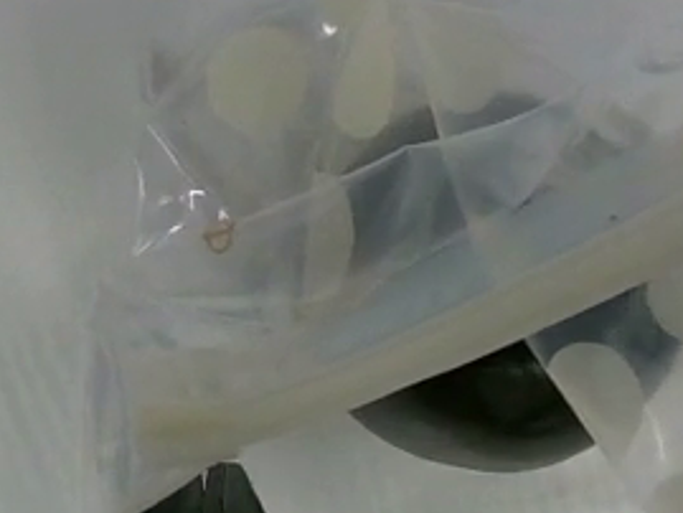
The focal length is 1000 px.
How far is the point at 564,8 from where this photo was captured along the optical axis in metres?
0.212

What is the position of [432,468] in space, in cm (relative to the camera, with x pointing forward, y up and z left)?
(21.0, -4.5, -1.9)

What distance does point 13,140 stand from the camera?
0.624 ft

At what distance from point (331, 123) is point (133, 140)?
0.040m

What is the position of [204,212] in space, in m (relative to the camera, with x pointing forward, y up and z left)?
(0.199, 0.009, 0.028)

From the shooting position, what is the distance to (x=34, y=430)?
0.193m

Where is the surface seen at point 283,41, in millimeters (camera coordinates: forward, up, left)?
(200, 42, 12)

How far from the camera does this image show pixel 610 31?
21.4 centimetres

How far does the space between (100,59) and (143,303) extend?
0.158 feet

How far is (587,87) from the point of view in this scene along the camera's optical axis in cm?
21.1

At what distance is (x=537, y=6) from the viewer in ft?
0.690

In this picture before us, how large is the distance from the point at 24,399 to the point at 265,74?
0.264ft

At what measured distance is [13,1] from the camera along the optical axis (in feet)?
0.620

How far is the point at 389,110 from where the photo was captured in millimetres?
205

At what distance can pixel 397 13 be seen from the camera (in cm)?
20.4
